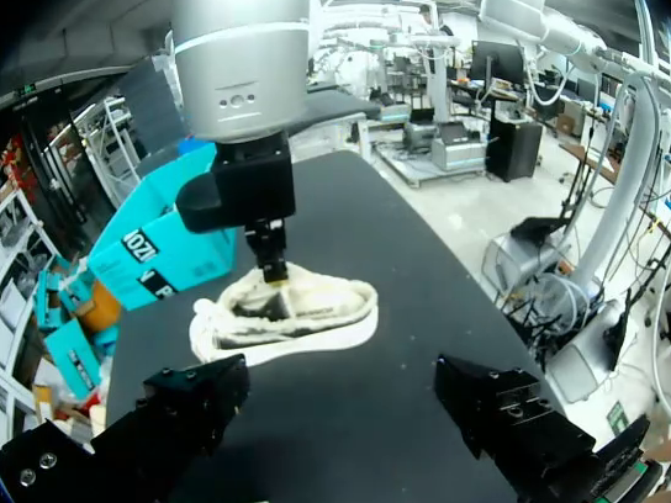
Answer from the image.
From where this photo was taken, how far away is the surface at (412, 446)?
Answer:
About 21.0 cm from the camera.
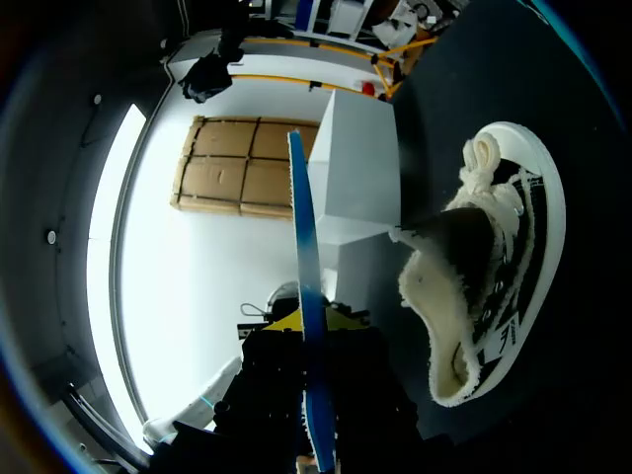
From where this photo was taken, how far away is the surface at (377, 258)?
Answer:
About 42.9 cm from the camera.
